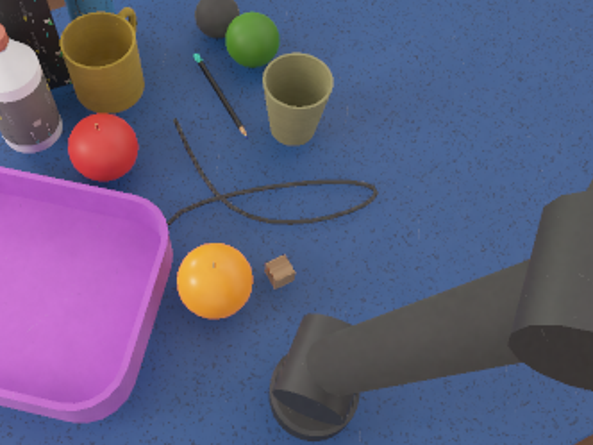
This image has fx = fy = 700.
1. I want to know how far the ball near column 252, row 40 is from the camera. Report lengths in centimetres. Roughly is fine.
81 centimeters.
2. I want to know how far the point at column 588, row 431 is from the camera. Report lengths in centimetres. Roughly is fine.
69 centimeters.
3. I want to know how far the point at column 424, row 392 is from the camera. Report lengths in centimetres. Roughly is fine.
70 centimeters.
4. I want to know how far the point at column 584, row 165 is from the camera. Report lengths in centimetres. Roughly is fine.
83 centimeters.
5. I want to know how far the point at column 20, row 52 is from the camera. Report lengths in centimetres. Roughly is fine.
69 centimeters.
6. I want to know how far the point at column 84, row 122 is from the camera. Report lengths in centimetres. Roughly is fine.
74 centimeters.
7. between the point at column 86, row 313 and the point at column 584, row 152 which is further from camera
The point at column 584, row 152.
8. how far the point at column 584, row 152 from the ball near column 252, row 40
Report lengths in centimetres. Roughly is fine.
42 centimeters.
